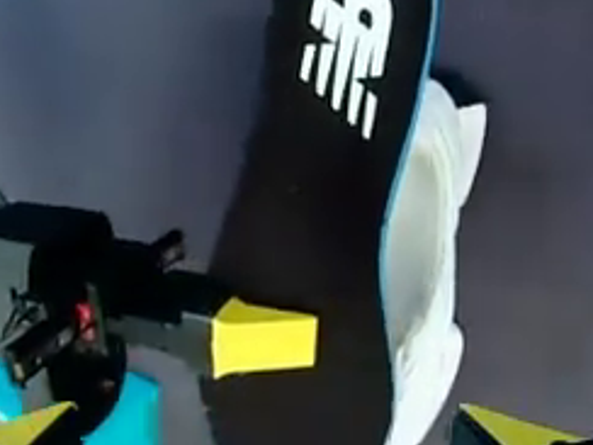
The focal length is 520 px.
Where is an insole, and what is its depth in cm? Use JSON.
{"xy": [353, 23], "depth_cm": 16.8}
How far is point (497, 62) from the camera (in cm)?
30.7
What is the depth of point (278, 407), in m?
0.210
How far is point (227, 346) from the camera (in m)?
0.189
